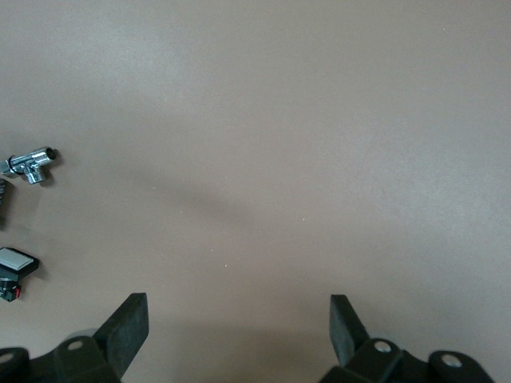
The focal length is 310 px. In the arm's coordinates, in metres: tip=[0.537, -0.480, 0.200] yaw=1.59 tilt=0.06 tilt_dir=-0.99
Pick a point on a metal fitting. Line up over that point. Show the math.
Metal fitting: pixel (27, 163)
Going straight down, the gripper lands at: (258, 226)
Gap right in the picture ≈ -0.265 m
Gap up in the picture ≈ 0.080 m
Picture right, in the arm's axes = (cos(yaw), sin(yaw)) = (cos(1.59), sin(1.59)) = (-0.019, 1.000)
Picture up, in the arm's axes = (-sin(yaw), cos(yaw)) = (-1.000, -0.019)
Move = gap right * picture right + gap up * picture up = -0.265 * (-0.019, 1.000) + 0.080 * (-1.000, -0.019) = (-0.075, -0.267) m
New position = tip + move = (0.537, -0.480) + (-0.075, -0.267) = (0.462, -0.747) m
Length of the move = sqrt((-0.075)^2 + (-0.267)^2) = 0.277 m
Lined up to begin with (within 0.02 m)? 0.277 >= 0.02, so no
